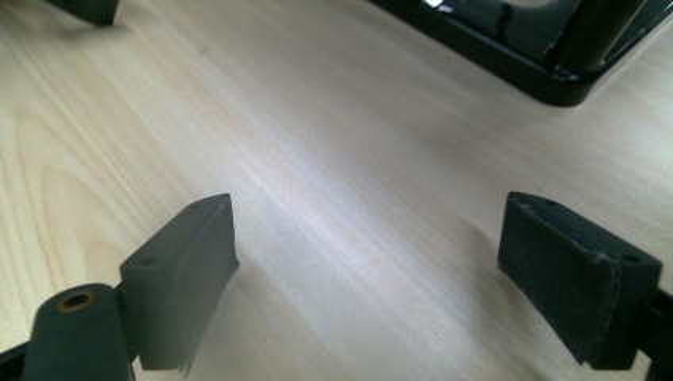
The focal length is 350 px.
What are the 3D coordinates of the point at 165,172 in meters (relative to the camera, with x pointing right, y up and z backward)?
(-0.064, 0.007, -0.128)

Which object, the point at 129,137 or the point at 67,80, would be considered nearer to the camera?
the point at 129,137

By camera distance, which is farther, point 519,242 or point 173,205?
point 173,205

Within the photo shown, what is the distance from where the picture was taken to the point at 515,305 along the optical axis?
98 mm

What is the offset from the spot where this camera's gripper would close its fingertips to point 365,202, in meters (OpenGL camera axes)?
(0.001, 0.002, -0.005)

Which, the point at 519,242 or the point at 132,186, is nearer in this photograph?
the point at 519,242

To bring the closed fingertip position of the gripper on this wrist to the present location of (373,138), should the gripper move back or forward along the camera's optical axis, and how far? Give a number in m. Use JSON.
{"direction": "forward", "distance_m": 0.019}

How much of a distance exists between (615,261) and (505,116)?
88 mm

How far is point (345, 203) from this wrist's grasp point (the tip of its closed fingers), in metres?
0.008

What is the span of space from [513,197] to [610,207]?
0.056 metres

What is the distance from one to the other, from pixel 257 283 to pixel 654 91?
0.551ft

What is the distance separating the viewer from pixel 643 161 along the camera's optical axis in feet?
0.395

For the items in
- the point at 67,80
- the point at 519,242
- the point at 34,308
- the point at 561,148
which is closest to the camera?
the point at 519,242

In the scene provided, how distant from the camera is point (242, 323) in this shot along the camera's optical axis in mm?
100

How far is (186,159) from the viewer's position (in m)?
0.131

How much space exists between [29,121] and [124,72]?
43 millimetres

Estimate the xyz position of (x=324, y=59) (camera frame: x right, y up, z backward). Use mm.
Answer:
(-5, 59, -156)

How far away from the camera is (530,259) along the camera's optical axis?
0.252 feet

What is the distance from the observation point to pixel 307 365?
3.66 inches

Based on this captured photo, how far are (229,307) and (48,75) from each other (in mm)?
149

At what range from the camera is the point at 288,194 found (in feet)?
0.397

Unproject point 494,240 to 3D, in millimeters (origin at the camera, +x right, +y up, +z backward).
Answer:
(50, -16, -108)

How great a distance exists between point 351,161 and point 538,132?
0.071 m

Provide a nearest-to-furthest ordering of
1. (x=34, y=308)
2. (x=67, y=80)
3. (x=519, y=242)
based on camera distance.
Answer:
(x=519, y=242), (x=34, y=308), (x=67, y=80)

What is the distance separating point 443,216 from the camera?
0.113 metres

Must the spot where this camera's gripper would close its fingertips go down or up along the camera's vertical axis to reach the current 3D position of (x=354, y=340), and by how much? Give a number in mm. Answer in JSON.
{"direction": "down", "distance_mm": 35}

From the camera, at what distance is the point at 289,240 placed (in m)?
0.112
